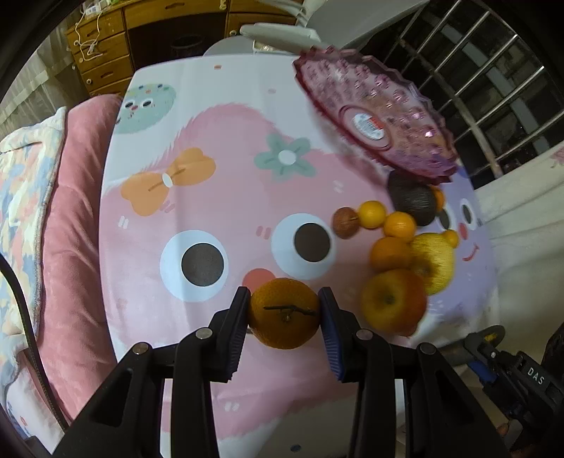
Prompt: Quick one: depth of the surface at column 272, row 350?
Response: 7.4 inches

Prompt: the camera and the surface at column 241, row 199 more than 15 inches apart? (yes/no)
Response: No

Prompt: Quick one: depth of the surface at column 275, row 203?
Response: 8.8 inches

Prompt: Give me the depth of the surface at column 458, row 259.
Response: 10.7 inches

Prompt: Is the surface at column 416, row 253 farther from the camera than the surface at column 388, row 141, or is it the other way around?
Response: The surface at column 388, row 141

Prompt: What's the camera's distance to the surface at column 403, row 137?
Response: 11.5 inches

Prompt: What's the length of the vector from the surface at column 388, row 141 to the surface at column 275, row 203?
Response: 8.8 inches

